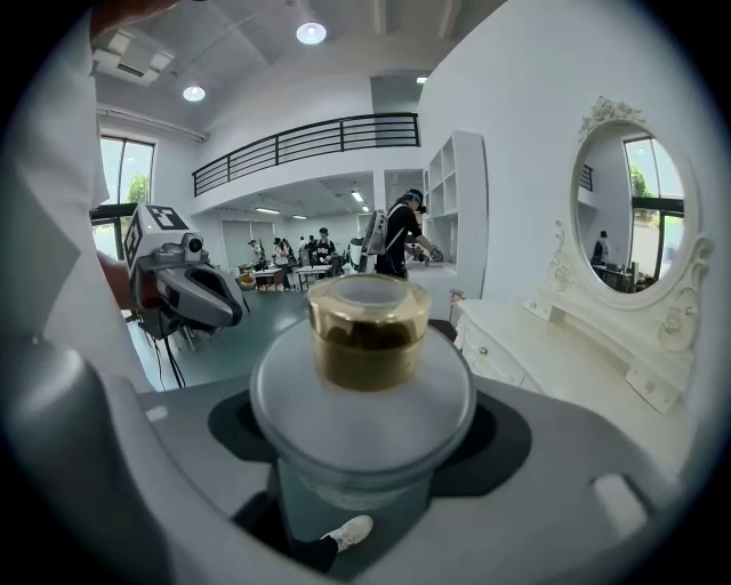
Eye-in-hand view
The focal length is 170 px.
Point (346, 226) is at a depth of 16.2 feet.
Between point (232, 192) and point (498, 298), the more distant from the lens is point (232, 192).
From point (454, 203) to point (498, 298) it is 3.1 feet.
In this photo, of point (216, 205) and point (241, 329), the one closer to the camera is point (241, 329).
